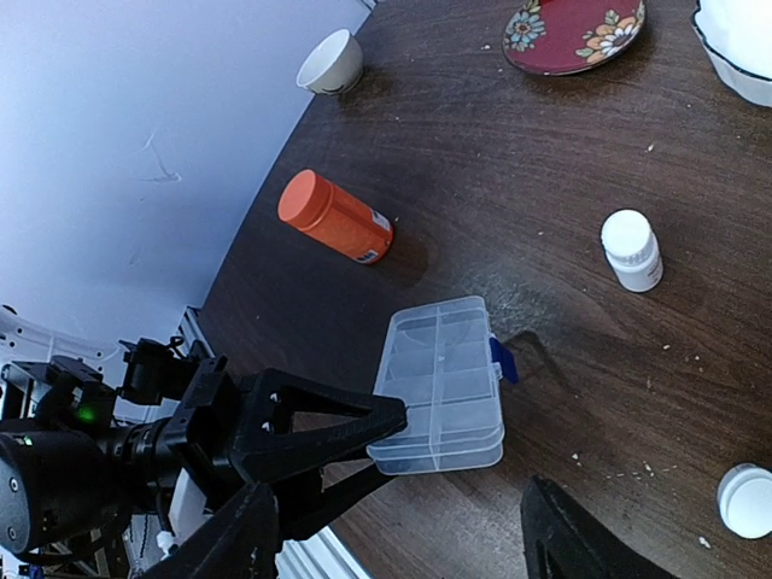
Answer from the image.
Select the object closer to the gripper's fingertips: the red plate near (553, 36) or the white bottle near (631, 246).
The white bottle.

If the white bottle stays put, does the round orange cap near (304, 202) need a nudge closer to the camera or farther from the camera to meet it?
Closer.

To reach the round orange cap near (304, 202), does the white bottle need to go left or right, judging by the image?
Left.

To get the red plate near (553, 36) onto the round orange cap near (304, 202), is the required image direction down or up?
Down.

